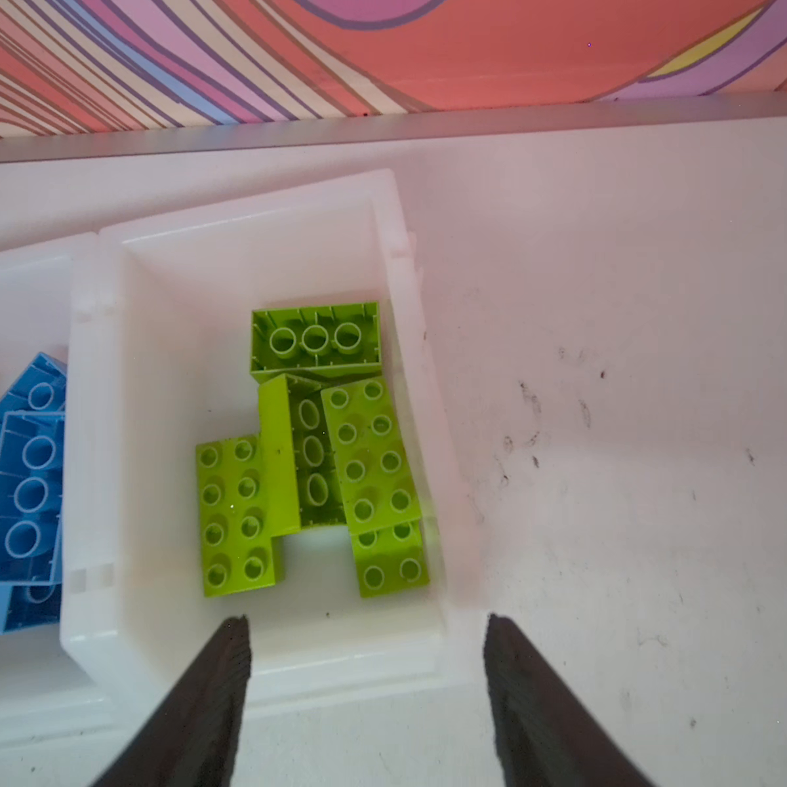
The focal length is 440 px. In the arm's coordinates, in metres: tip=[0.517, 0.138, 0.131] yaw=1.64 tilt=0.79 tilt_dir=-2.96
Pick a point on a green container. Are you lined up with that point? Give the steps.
Green container: pixel (164, 342)
Where the gripper would land, going straight down: (383, 594)
Gap right in the image ≈ -0.094 m
Gap up in the image ≈ 0.101 m
Image right, in the arm's axes = (cos(yaw), sin(yaw)) = (cos(1.64), sin(1.64)) = (-0.069, 0.998)
Image up, in the arm's axes = (-sin(yaw), cos(yaw)) = (-0.998, -0.069)
Move = gap right * image right + gap up * image up = -0.094 * (-0.069, 0.998) + 0.101 * (-0.998, -0.069) = (-0.094, -0.101) m
Goal = tip + move = (0.517, 0.138) + (-0.094, -0.101) = (0.423, 0.037) m
Distance to move = sqrt((-0.094)^2 + (-0.101)^2) = 0.138 m
Lined up (within 0.02 m)? 0.138 >= 0.02, so no
